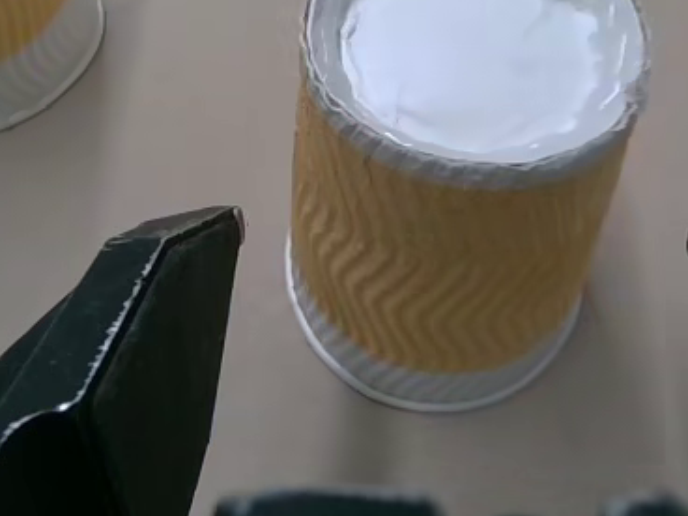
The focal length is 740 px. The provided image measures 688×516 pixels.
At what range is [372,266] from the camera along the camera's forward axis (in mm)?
128

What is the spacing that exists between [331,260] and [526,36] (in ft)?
0.172

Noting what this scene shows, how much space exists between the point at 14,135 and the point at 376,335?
116 mm

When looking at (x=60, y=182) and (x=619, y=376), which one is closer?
(x=619, y=376)

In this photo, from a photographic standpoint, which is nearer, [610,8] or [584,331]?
[610,8]

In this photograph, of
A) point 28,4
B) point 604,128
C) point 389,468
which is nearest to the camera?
point 604,128

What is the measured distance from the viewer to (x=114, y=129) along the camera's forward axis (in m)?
0.200

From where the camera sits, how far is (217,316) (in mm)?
94

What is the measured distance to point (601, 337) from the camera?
16.8 cm

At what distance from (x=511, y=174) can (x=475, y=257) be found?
0.071 ft

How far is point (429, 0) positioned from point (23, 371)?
3.25 inches

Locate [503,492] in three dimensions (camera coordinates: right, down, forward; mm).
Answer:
(33, 48, 154)

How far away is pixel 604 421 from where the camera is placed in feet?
0.523

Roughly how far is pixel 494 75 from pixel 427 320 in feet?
0.160

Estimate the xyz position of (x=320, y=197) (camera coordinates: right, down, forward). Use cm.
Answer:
(-0.4, -1.1, 12.7)

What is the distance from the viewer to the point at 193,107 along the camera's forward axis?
0.664 ft

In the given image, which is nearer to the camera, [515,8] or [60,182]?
[515,8]

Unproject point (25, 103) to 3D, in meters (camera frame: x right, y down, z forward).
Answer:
(-0.084, -0.041, 0.202)

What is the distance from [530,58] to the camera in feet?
0.360

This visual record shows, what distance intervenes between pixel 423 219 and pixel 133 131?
112 mm

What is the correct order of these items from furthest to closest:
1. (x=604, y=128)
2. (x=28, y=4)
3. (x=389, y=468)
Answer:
(x=28, y=4) > (x=389, y=468) > (x=604, y=128)

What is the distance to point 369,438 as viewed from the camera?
0.161 m

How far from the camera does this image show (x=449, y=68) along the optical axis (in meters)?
0.109
